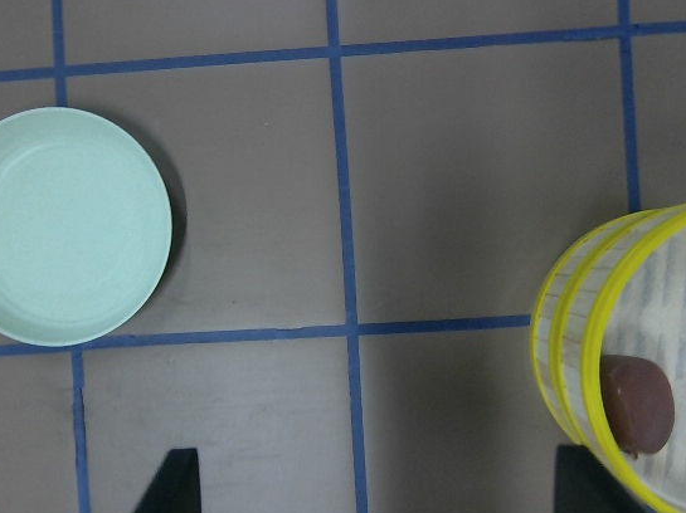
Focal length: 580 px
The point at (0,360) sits 51 cm from the camera.
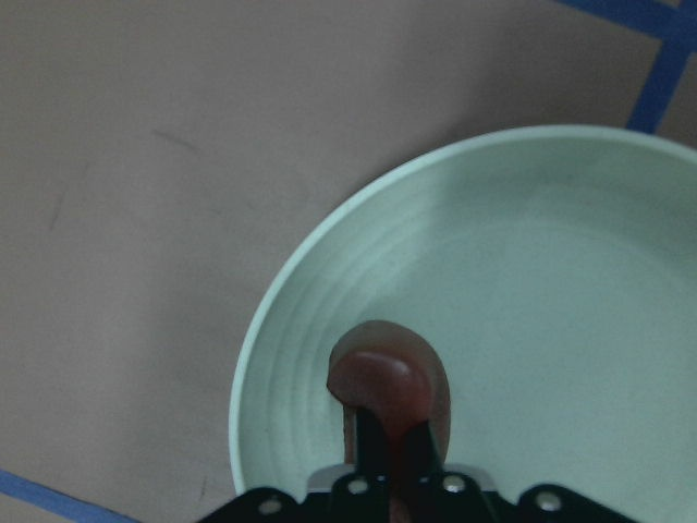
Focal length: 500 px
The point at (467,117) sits 17 cm from the camera.
